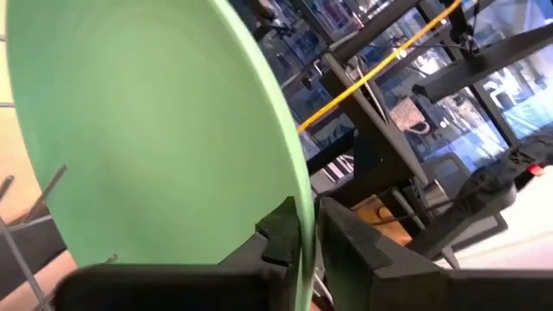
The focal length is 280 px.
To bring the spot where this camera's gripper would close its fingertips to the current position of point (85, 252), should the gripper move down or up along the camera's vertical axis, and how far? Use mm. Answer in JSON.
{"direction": "down", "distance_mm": 50}

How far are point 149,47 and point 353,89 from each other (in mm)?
645

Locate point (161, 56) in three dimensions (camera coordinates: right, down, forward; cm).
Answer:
(-5.9, -5.1, 13.9)

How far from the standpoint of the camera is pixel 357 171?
3.004 feet

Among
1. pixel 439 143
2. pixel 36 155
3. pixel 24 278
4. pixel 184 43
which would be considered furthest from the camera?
pixel 439 143

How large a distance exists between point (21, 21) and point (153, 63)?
0.291 ft

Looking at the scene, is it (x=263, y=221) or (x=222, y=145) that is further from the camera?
(x=222, y=145)

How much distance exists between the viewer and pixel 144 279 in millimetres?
35

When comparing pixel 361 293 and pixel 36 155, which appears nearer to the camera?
pixel 361 293

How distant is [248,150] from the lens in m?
0.130

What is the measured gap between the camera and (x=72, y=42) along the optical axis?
16.0 centimetres

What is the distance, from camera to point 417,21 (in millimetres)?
2677

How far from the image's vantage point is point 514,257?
2.269 metres

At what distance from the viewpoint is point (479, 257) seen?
2354mm

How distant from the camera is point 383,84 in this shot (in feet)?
10.270

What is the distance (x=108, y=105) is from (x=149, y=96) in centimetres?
3.8

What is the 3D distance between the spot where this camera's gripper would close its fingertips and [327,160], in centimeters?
124.8

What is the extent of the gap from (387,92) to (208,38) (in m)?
3.342

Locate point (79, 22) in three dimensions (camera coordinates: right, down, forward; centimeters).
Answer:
(-10.9, -7.4, 15.1)

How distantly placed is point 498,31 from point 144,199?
11.374 feet

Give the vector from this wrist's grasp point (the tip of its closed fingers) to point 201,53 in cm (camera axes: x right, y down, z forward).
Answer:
(-4.4, -6.5, 1.4)

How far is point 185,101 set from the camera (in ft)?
0.474

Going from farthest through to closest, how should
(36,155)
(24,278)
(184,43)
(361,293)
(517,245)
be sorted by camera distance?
(517,245)
(24,278)
(36,155)
(184,43)
(361,293)

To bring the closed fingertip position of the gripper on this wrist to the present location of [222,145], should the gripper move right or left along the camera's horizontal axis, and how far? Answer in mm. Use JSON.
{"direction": "left", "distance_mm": 38}

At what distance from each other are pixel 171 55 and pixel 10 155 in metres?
0.284

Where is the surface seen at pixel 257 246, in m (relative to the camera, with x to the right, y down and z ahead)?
(-0.005, 0.020, 0.065)

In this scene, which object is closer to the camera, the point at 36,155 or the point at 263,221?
the point at 263,221
